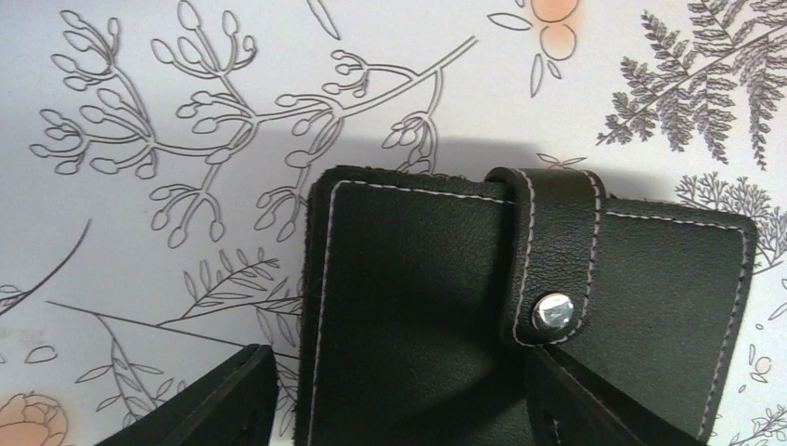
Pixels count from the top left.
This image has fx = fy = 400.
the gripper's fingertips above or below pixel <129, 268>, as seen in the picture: below
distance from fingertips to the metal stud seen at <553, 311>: 3.7 centimeters
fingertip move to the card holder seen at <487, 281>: right: 1.8 centimeters; up: 2.4 centimeters; forward: 0.0 centimeters
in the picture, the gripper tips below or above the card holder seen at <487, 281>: below
